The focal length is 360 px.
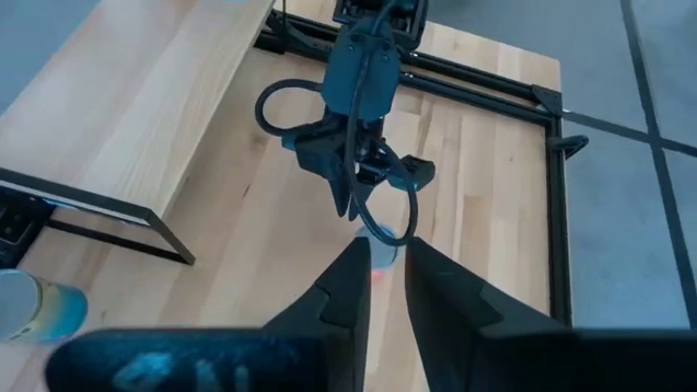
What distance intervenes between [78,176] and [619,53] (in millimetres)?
2829

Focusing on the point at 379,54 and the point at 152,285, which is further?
the point at 152,285

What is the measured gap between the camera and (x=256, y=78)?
2.038 ft

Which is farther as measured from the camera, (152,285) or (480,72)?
(480,72)

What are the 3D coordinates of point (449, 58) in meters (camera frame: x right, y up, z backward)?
(0.202, 0.275, -0.709)

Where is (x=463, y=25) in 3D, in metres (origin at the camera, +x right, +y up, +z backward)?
(0.671, 0.993, -2.059)

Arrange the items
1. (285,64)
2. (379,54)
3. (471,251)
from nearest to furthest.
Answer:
(379,54) → (471,251) → (285,64)

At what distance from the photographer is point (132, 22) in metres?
0.439

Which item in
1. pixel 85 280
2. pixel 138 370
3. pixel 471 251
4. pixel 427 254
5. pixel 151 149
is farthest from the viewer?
pixel 471 251

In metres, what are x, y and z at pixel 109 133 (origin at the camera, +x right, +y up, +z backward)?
(-0.255, 0.067, -0.375)

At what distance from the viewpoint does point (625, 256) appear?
1.591 metres

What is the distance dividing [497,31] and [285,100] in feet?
6.420

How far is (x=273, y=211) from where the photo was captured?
1.719 feet

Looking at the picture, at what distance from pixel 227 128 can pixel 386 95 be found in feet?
1.173

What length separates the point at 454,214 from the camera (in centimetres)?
56.9

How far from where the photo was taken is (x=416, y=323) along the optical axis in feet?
0.295

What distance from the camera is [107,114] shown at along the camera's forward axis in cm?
38.4

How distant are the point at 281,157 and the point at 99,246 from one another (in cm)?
27.7

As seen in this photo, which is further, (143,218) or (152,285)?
(152,285)

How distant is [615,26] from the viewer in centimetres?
229.6

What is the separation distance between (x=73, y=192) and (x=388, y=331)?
1.277 feet

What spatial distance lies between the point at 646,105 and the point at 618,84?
189mm

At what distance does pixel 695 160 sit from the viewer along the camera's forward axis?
1913mm
